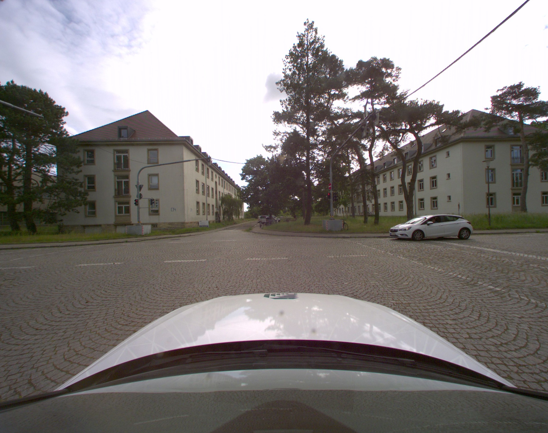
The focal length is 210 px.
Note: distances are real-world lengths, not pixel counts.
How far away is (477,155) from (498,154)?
3184 millimetres

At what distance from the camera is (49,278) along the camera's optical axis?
5.65m

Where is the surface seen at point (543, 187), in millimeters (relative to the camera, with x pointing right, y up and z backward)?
(39221, 3991, -30255)

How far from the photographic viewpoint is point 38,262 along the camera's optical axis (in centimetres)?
805

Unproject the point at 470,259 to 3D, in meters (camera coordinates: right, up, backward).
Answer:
(6.35, -1.42, -6.75)

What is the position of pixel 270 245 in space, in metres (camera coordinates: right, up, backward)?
(-0.37, -1.53, -10.64)

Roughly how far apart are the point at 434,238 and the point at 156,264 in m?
14.5

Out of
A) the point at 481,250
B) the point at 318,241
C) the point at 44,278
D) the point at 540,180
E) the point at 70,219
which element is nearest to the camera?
the point at 44,278

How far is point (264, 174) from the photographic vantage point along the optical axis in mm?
34361

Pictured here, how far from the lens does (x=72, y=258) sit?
28.6ft

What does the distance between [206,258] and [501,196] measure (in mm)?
42038

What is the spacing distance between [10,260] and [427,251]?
17.2m

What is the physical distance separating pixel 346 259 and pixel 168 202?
27.5m

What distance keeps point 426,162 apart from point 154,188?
4477 cm

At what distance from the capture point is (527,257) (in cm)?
675

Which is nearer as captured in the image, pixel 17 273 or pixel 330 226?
pixel 17 273

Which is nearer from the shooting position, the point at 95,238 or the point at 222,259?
the point at 222,259

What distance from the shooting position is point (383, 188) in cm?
5077

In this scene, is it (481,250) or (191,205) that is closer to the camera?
(481,250)

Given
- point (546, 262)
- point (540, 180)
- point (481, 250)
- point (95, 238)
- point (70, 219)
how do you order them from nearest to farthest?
point (546, 262) < point (481, 250) < point (95, 238) < point (70, 219) < point (540, 180)

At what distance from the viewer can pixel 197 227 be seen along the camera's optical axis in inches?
1076

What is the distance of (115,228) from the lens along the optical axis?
28.1m

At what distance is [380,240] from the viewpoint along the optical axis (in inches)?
463
